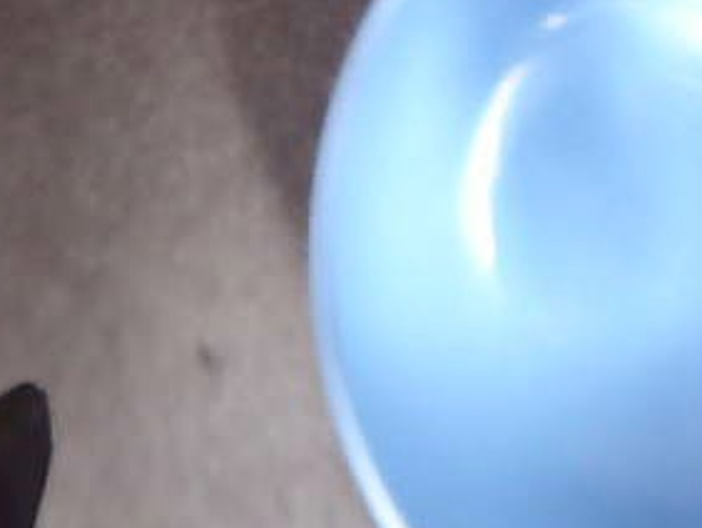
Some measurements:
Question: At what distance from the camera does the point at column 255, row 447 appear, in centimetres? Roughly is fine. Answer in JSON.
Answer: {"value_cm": 20}

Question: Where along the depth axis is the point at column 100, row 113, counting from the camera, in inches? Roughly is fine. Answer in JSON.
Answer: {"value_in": 8}

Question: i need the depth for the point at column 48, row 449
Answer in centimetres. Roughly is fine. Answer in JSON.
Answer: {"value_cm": 13}

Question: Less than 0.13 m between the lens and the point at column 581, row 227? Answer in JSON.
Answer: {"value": false}

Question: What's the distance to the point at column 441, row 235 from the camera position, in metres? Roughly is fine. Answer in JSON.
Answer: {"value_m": 0.19}

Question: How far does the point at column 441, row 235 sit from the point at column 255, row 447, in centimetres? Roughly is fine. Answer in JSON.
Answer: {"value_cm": 5}

